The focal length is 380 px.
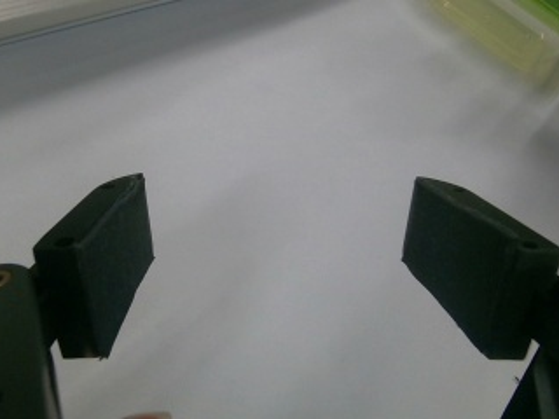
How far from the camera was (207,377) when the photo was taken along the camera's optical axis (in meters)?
0.151

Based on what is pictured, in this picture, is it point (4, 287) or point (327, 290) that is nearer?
point (4, 287)

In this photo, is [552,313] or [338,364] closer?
[552,313]

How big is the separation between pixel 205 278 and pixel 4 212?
91 mm

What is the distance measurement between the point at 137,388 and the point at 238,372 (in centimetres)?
4.0

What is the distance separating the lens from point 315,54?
0.275 m

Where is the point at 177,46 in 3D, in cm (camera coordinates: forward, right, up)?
(23.5, -6.5, 10.3)

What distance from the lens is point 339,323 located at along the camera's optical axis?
183mm

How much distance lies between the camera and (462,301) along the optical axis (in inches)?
3.59

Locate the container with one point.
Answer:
(535, 27)

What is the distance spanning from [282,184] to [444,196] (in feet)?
0.405

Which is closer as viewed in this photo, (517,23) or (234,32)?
(234,32)

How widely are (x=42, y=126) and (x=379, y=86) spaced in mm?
223

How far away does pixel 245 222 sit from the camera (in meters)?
0.192

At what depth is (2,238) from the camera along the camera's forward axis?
149 mm

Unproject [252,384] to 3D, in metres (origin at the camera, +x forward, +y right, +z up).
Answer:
(0.156, -0.011, -0.073)

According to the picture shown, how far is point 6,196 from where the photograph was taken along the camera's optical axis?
0.157m

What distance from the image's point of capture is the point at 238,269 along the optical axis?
0.179 meters
